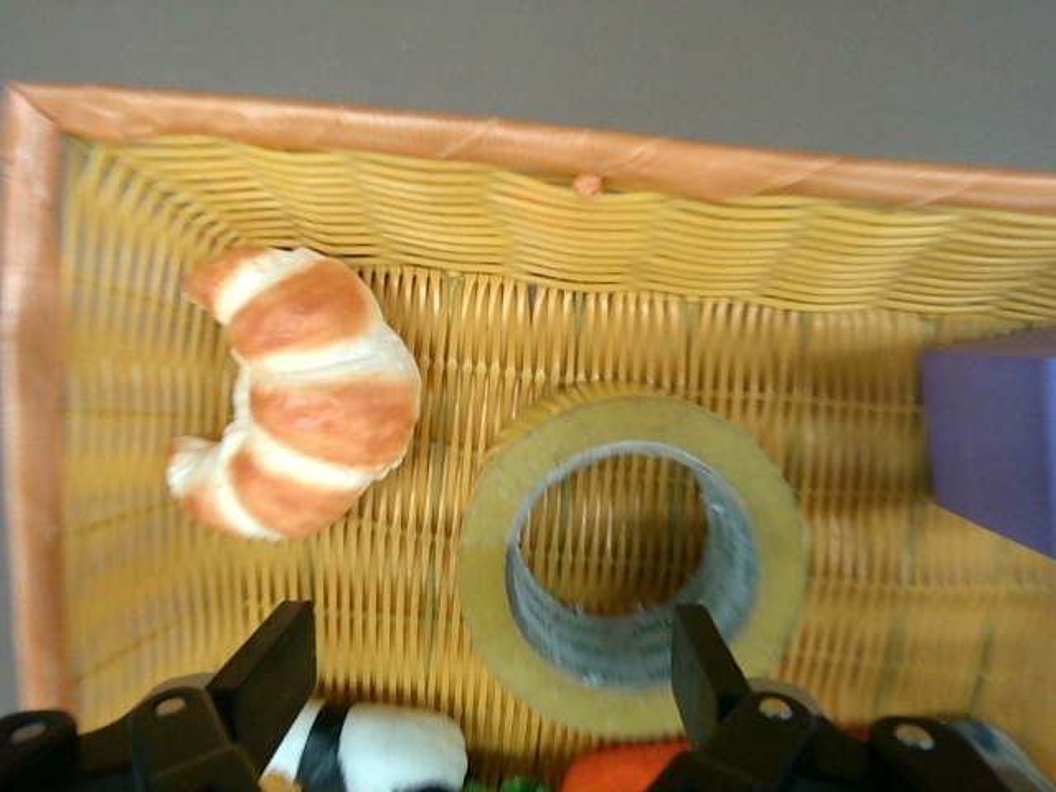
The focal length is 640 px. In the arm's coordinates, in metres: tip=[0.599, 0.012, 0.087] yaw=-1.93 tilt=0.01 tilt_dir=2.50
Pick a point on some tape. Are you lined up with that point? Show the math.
Tape: pixel (485, 553)
Going straight down, the gripper lands at: (501, 587)
Error right in the image ≈ -0.006 m
Error up in the image ≈ 0.012 m
Image right, in the arm's axes = (cos(yaw), sin(yaw)) = (cos(-1.93), sin(-1.93)) = (-0.352, -0.936)
Image up, in the arm's axes = (-sin(yaw), cos(yaw)) = (0.936, -0.352)
Move = error right × image right + error up × image up = -0.006 × (-0.352, -0.936) + 0.012 × (0.936, -0.352) = (0.013, 0.001) m
Goal = tip + move = (0.599, 0.012) + (0.013, 0.001) = (0.612, 0.013) m
Distance to move = √(0.013² + 0.001²) = 0.013 m
Lined up (within 0.02 m)? 0.013 < 0.02, so yes
